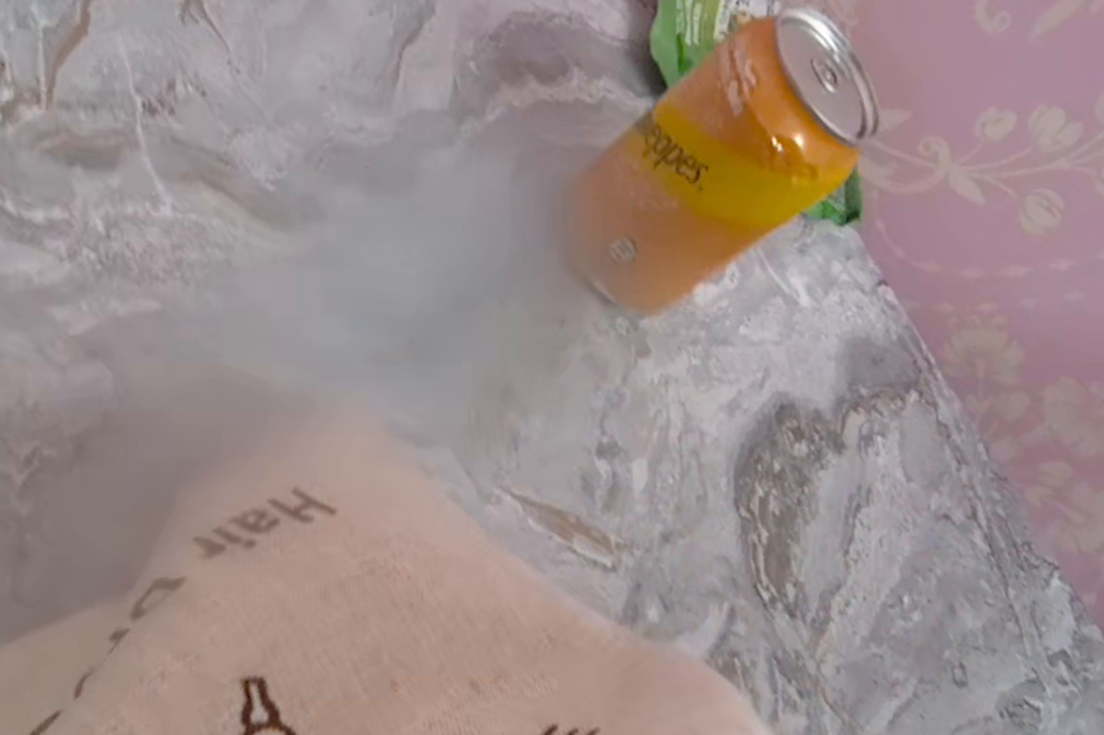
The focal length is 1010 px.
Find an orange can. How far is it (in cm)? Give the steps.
Location: (747, 141)
Edges: (661, 99), (778, 225)
Size in the image = √((778 - 661)² + (225 - 99)²) = 172 px
Physical size ≈ 6.2 cm
Depth = focal length · physical size / size in the image = 1010 · 6.2 / 172 = 36.4 cm
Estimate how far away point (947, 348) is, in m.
0.652
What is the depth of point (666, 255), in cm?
39.7
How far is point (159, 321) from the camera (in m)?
0.308
